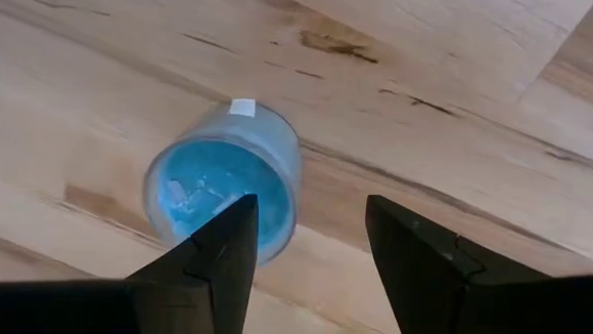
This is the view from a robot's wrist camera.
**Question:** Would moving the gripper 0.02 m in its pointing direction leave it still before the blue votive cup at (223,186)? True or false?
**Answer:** False.

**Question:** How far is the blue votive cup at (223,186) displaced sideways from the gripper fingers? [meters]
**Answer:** 0.033 m to the left or so.

